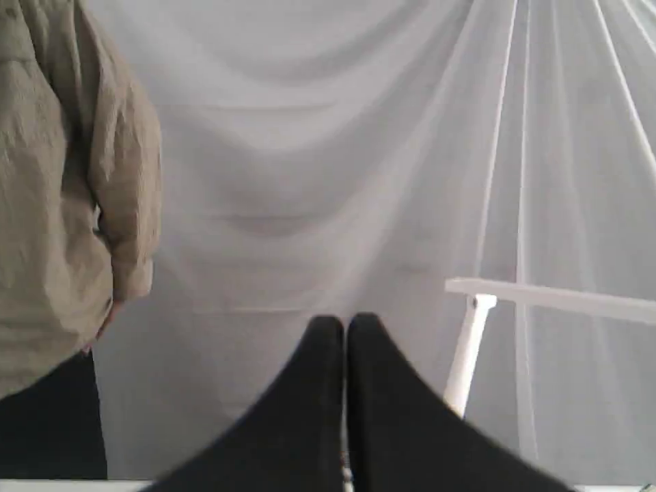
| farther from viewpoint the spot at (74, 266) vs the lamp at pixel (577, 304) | the spot at (74, 266) |
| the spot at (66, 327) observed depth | 103 cm |
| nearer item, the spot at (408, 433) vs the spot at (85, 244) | the spot at (408, 433) |
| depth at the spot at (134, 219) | 116 cm |
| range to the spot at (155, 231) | 122 cm |
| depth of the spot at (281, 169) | 165 cm |
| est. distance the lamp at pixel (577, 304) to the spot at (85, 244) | 84 cm |
